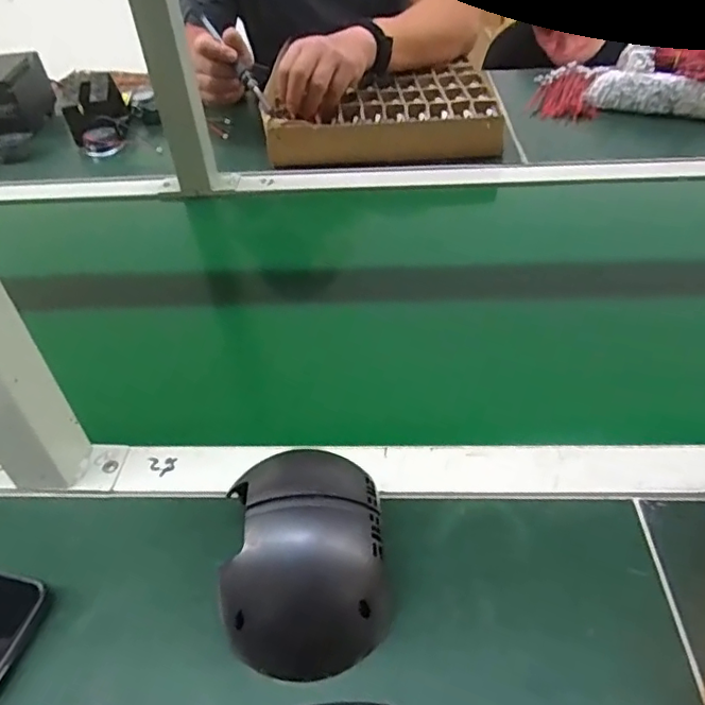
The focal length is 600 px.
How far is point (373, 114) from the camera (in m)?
0.802
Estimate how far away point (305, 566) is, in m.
0.303
